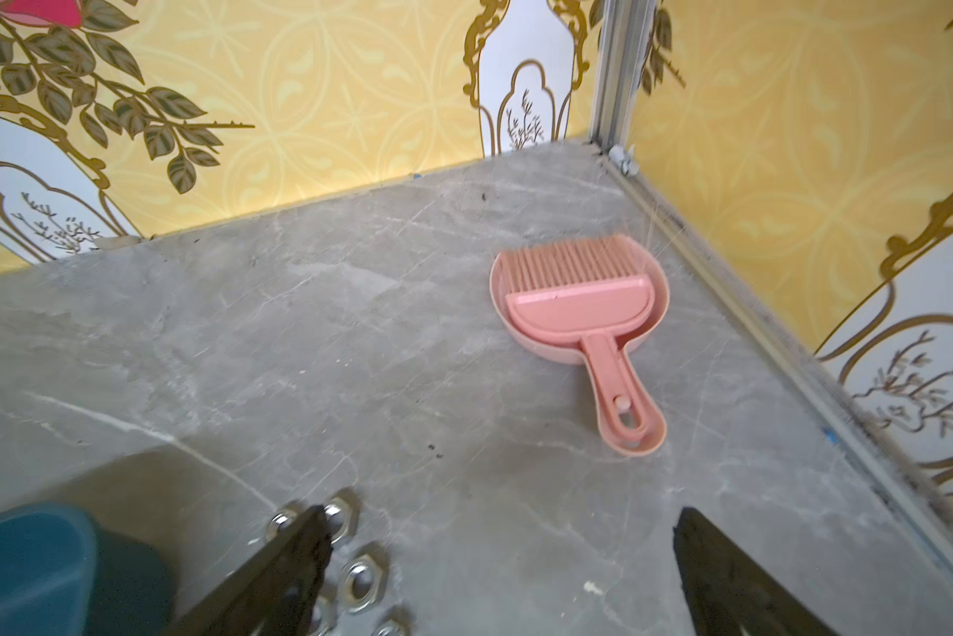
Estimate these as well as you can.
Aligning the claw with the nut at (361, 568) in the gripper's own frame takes 8 cm to the left and 13 cm down.
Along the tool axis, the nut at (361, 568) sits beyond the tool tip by 7 cm.
